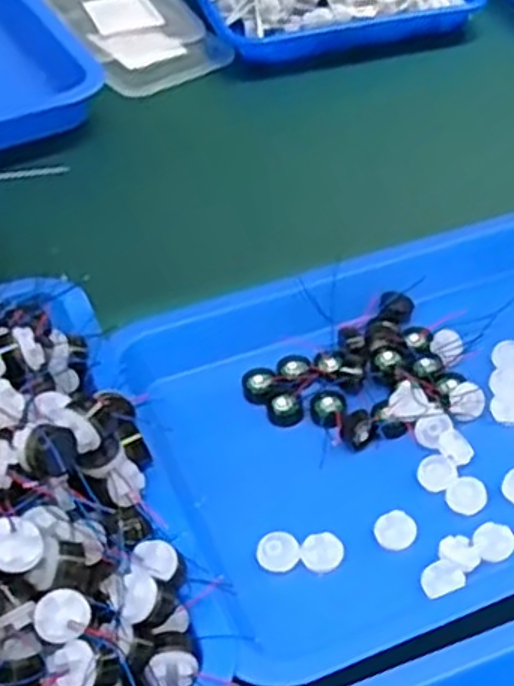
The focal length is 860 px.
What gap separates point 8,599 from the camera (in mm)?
347

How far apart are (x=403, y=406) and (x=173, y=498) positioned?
135 mm

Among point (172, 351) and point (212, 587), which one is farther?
point (172, 351)

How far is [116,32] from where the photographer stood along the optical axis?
887 mm

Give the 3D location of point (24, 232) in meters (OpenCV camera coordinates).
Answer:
(-0.189, -0.083, 0.807)

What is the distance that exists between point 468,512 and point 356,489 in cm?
6.1

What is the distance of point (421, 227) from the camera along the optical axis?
0.965m

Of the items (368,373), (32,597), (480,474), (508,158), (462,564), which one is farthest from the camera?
(508,158)

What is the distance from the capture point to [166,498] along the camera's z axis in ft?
1.393

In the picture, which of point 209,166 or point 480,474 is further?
point 209,166

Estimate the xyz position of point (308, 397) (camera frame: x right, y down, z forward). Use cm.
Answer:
(3.0, 3.2, 50.0)

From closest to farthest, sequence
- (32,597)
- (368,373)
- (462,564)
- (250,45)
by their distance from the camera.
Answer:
1. (32,597)
2. (462,564)
3. (368,373)
4. (250,45)

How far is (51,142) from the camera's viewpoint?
787 mm

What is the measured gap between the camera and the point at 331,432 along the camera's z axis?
0.473 meters

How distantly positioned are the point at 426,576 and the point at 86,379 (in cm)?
21.7

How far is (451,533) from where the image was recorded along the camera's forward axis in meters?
0.425

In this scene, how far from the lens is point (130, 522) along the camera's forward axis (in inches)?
16.21

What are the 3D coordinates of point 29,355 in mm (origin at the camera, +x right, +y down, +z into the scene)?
(-107, 10, 447)

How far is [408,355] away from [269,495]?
11.9 centimetres

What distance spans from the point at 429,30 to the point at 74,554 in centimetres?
64.0

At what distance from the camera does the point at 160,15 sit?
898mm

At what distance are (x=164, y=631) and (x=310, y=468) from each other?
140mm

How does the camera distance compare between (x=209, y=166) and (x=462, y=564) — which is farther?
(x=209, y=166)
